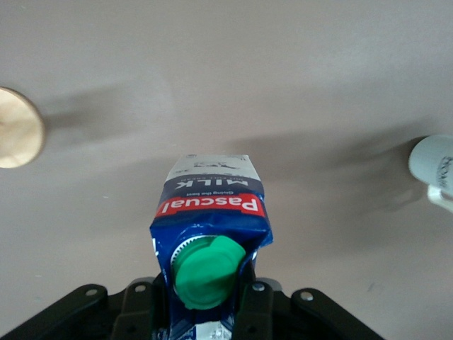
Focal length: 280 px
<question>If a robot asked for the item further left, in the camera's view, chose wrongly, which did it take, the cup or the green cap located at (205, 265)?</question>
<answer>the cup</answer>
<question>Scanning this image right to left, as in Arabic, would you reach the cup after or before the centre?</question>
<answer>before</answer>
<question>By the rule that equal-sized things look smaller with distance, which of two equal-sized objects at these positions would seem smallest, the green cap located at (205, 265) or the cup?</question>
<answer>the cup</answer>
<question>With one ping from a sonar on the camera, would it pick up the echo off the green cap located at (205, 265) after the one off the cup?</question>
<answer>no</answer>
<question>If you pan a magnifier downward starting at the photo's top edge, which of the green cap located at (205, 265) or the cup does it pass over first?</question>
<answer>the cup</answer>
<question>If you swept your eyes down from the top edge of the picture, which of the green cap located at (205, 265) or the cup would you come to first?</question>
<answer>the cup</answer>
